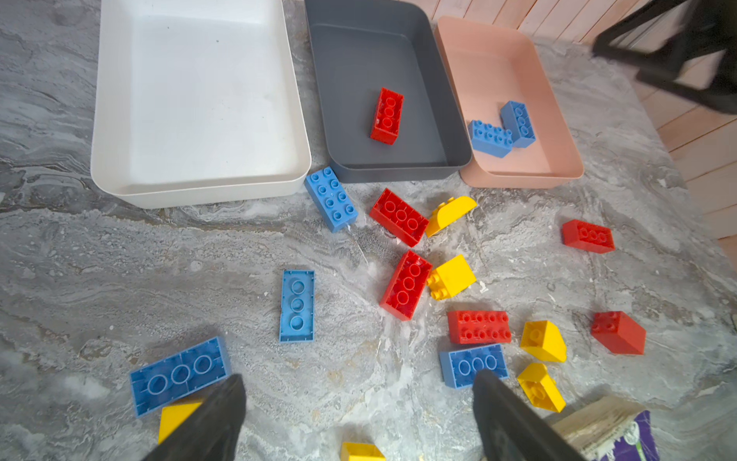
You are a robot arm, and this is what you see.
Operator: please estimate depth for the blue brick located at (296, 306)
Robot: 253 mm
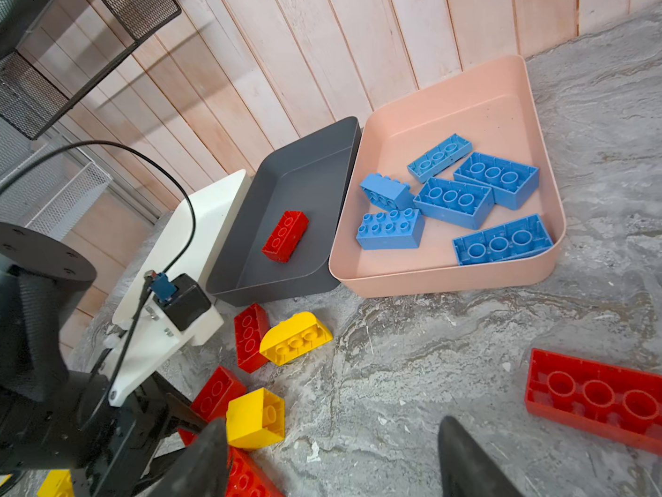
Operator: please estimate depth for the blue bricks located at (454, 201)
Robot: 290 mm
